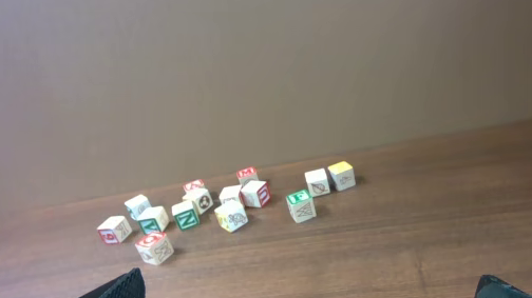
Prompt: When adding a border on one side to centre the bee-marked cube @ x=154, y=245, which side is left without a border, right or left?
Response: right

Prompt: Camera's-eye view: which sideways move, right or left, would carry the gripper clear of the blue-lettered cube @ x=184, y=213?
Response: right

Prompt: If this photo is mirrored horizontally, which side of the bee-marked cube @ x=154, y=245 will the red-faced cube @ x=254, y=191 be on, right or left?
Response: left

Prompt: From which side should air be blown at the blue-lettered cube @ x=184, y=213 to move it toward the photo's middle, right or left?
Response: left

